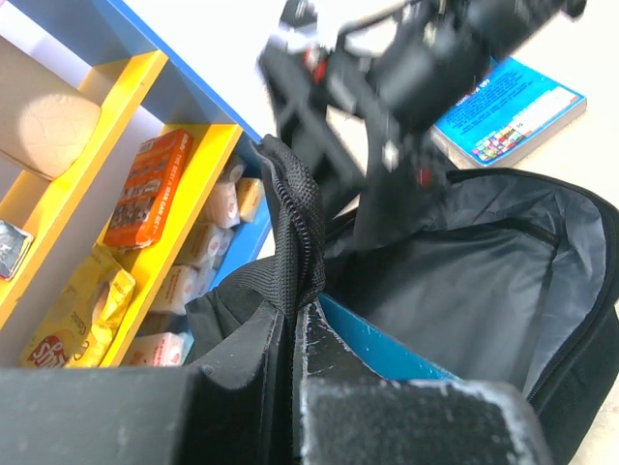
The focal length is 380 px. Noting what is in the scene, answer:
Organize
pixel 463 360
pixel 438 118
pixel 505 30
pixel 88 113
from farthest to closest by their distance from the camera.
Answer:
pixel 88 113 → pixel 463 360 → pixel 438 118 → pixel 505 30

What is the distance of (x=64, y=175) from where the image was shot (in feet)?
1.343

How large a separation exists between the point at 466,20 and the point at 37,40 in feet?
1.880

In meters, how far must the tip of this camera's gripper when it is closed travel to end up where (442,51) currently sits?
0.157

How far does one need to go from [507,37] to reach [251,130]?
1.286ft

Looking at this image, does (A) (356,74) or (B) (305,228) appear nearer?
(B) (305,228)

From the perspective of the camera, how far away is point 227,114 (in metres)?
0.510

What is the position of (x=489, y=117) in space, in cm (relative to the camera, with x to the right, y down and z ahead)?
(21.3, -14.4, 45.8)

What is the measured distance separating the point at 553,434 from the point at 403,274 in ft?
0.671

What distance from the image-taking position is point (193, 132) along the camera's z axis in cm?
57.0

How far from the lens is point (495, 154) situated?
0.431 m

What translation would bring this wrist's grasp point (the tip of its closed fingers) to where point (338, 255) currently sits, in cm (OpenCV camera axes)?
(3.0, -0.5, 21.8)

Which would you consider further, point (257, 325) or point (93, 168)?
point (93, 168)

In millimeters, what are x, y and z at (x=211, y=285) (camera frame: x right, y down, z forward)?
(-167, 79, 601)

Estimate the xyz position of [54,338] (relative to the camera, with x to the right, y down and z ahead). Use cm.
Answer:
(-35.0, 13.8, 50.0)

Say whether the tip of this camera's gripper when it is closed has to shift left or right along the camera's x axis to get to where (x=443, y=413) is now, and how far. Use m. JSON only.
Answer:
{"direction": "right", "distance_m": 0.019}

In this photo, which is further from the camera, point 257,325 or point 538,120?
point 538,120

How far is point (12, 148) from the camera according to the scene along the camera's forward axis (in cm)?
37.8

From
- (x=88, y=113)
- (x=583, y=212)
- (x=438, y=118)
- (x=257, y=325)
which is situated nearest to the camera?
(x=257, y=325)

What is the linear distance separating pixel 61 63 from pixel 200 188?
27.9 centimetres

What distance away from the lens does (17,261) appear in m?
0.362

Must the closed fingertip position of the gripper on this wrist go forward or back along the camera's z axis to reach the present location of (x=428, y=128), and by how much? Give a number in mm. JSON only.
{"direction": "forward", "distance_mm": 89}

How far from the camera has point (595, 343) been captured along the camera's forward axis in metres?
0.255

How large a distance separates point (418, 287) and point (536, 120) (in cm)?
23.3

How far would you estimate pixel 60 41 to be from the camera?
513 mm

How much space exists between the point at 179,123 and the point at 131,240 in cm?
21.6

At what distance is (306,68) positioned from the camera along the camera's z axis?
215 millimetres
